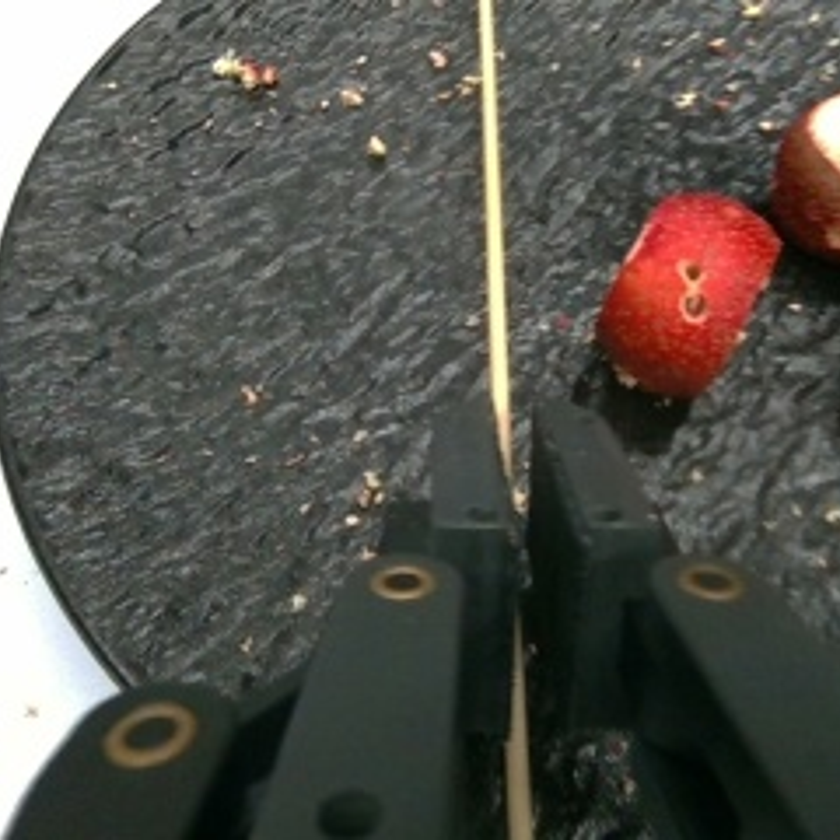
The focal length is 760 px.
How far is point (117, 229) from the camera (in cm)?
13.2
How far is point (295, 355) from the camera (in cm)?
12.9
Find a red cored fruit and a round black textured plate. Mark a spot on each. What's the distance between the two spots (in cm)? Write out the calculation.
Red cored fruit: at (698, 264), depth ≈ 11.2 cm
Round black textured plate: at (239, 330), depth ≈ 12.9 cm
Difference across the image ≈ 7.2 cm
Depth difference = 12.9 − 11.2 = 1.7 cm
Distance = √(difference across the image² + depth difference²) = √(7.2² + 1.7²) = 7.4 cm
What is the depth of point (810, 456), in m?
0.125
